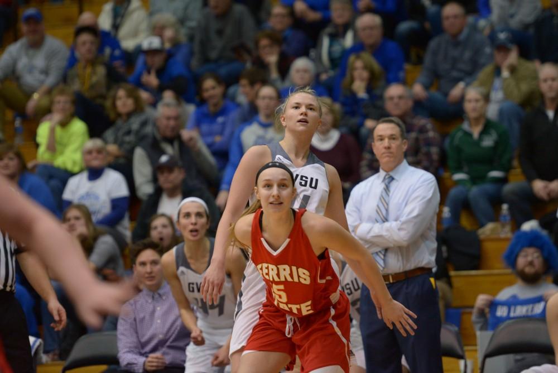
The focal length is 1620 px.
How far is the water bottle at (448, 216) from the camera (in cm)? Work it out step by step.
Endpoints: (444, 206), (448, 227)
Physical span ≈ 21.3 cm
Span in the image = √((448 - 444)² + (227 - 206)²) = 21 px
Depth = focal length · physical span / span in the image = 1620 · 21.3 / 21 = 1643.1 cm
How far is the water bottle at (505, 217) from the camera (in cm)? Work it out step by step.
Endpoints: (503, 203), (506, 236)
Physical span ≈ 32.0 cm
Span in the image = √((506 - 503)² + (236 - 203)²) = 33 px
Depth = focal length · physical span / span in the image = 1620 · 32.0 / 33 = 1570.9 cm
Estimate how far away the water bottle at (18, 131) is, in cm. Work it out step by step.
Endpoints: (18, 115), (18, 145)
Physical span ≈ 40.5 cm
Span in the image = 145 - 115 = 30 px
Depth = focal length · physical span / span in the image = 1620 · 40.5 / 30 = 2187.0 cm
